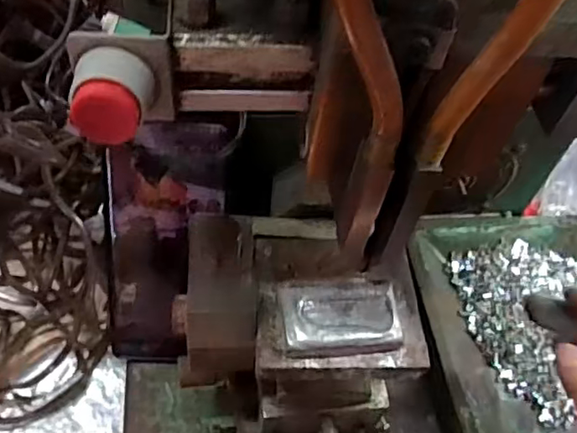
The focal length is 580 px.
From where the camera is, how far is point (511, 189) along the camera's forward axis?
0.481 metres

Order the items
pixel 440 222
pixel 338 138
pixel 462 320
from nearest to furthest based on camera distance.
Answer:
1. pixel 338 138
2. pixel 462 320
3. pixel 440 222

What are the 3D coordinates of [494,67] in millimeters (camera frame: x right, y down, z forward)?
(53, -38, 152)

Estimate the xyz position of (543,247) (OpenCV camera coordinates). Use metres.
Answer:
(0.222, 0.027, 0.515)

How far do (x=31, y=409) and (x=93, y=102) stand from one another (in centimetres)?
34.4

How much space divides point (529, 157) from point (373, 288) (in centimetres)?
22.9

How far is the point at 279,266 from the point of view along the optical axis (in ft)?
0.963

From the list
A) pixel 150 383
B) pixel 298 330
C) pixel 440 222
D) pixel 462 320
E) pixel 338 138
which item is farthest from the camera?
pixel 440 222

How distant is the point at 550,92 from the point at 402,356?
0.430ft

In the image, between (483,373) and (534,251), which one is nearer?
(483,373)

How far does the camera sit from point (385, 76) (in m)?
0.147

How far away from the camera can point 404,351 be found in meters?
0.268

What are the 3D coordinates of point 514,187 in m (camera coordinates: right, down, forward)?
(0.184, -0.024, 0.481)

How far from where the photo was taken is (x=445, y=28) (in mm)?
155

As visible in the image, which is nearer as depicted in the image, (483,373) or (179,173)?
(179,173)

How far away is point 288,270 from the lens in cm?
29.1

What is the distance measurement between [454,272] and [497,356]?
73 millimetres

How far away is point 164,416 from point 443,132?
29.9 centimetres

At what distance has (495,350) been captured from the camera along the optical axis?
437mm

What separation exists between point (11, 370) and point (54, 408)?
0.166 ft

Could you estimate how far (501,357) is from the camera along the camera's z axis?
43.5cm

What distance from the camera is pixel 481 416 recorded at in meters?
0.391

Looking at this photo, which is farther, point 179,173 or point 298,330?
point 179,173
